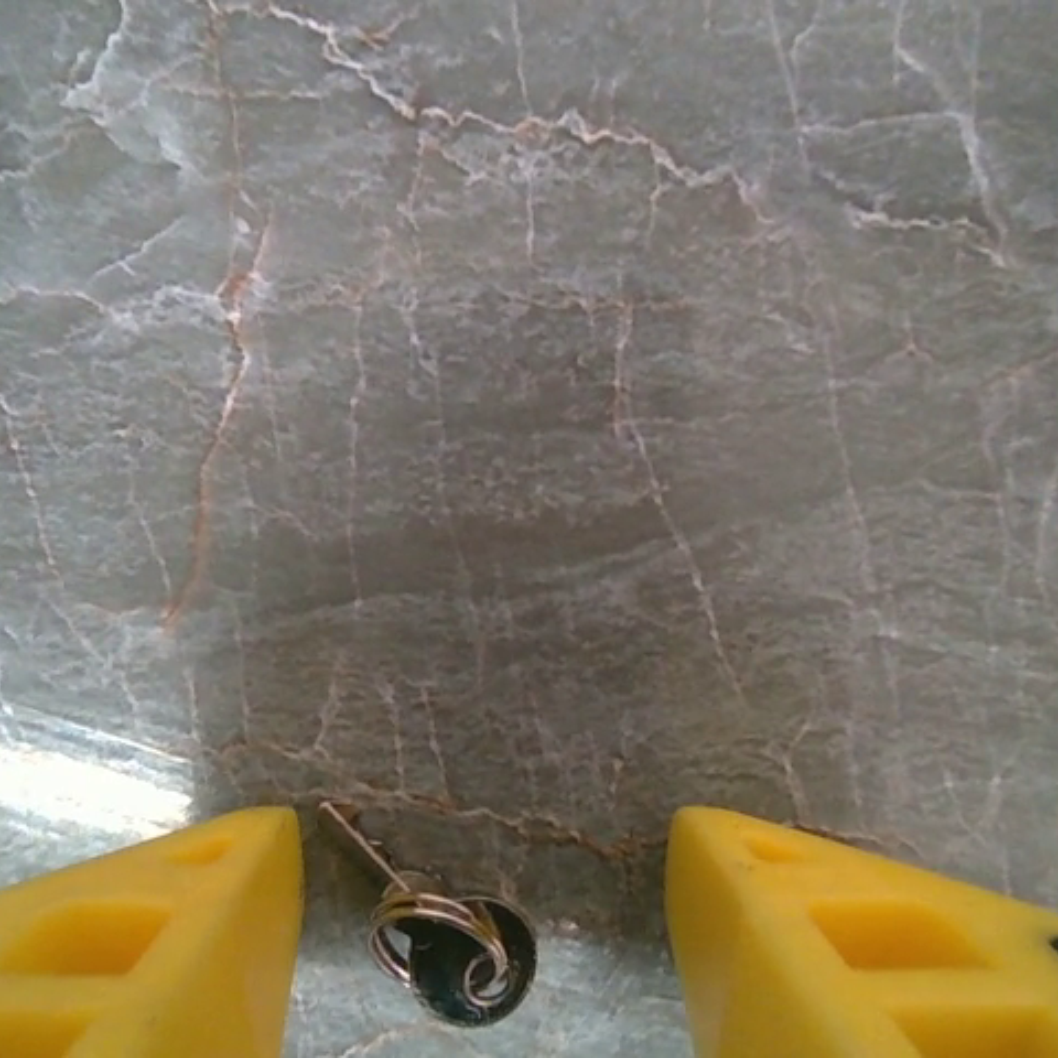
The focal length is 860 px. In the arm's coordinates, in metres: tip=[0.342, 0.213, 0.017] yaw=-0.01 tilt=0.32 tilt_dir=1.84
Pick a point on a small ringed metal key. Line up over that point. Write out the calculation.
Small ringed metal key: at (448, 953)
Spot straight below the gripper: (486, 843)
Gap right in the picture ≈ -0.004 m
Gap up in the picture ≈ -0.012 m
Picture right, in the arm's axes = (cos(yaw), sin(yaw)) = (cos(-0.01), sin(-0.01)) = (1.000, -0.010)
Picture up, in the arm's axes = (-sin(yaw), cos(yaw)) = (0.010, 1.000)
Move = gap right × picture right + gap up × picture up = -0.004 × (1.000, -0.010) + (-0.012) × (0.010, 1.000) = (-0.004, -0.012) m
Target = tip + move = (0.342, 0.213) + (-0.004, -0.012) = (0.338, 0.201) m
Length of the move = √((-0.004)² + (-0.012)²) = 0.013 m
Lined up before moving (within 0.02 m)? 0.013 < 0.02, so yes
